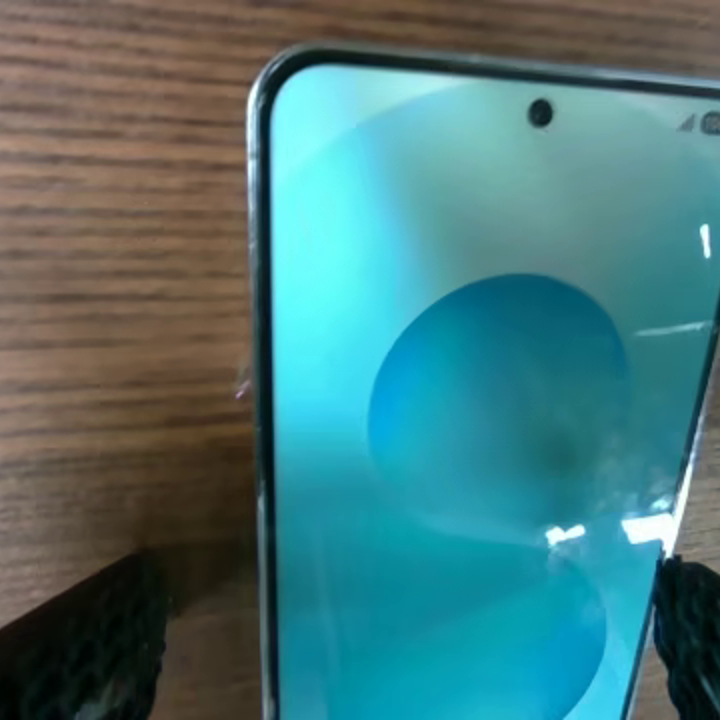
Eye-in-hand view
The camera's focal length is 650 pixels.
how much to nudge the hand left or right for the phone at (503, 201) Right by 0.011 metres.
How far forward, along the gripper's axis, is the phone from the tips of the jaws? 0.014 metres.
In the wrist image, what vertical offset does the phone have from the end effector's pointing axis? Up by 0.054 metres.
